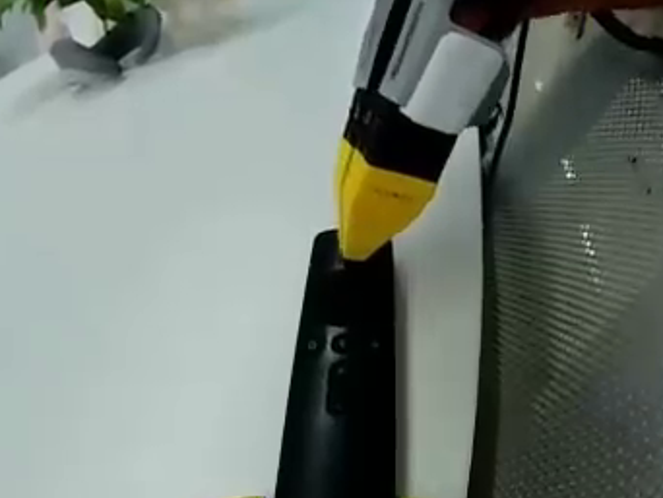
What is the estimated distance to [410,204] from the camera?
5.53 inches

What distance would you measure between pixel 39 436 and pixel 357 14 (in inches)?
30.62

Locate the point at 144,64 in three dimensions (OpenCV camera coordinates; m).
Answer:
(-0.268, -0.274, 0.508)

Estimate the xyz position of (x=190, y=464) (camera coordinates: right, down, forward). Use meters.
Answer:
(-0.052, 0.076, 0.127)

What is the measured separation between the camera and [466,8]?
9.4cm

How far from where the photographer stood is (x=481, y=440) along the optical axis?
0.471 feet

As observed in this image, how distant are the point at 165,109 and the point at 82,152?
0.09 metres

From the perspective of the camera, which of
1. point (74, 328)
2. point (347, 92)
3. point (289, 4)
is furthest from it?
point (289, 4)

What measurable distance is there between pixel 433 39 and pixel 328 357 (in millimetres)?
110

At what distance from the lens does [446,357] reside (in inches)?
6.22

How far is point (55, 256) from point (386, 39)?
8.68 inches

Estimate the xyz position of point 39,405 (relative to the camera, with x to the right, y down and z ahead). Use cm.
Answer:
(-13.3, 6.6, 14.1)

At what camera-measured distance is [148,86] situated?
42.6 centimetres

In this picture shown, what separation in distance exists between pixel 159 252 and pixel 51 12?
595 mm

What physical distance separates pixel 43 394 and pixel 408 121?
7.42 inches

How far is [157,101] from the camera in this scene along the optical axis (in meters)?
0.38

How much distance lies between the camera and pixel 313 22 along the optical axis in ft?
2.04

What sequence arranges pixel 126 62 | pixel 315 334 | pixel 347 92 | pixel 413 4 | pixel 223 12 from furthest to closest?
pixel 223 12, pixel 126 62, pixel 347 92, pixel 315 334, pixel 413 4

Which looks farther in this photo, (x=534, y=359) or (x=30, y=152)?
(x=30, y=152)

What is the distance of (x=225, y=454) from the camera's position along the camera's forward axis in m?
0.13

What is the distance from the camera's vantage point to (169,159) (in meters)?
0.28

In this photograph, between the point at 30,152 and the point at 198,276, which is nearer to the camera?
the point at 198,276

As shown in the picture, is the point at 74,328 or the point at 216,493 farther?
the point at 74,328
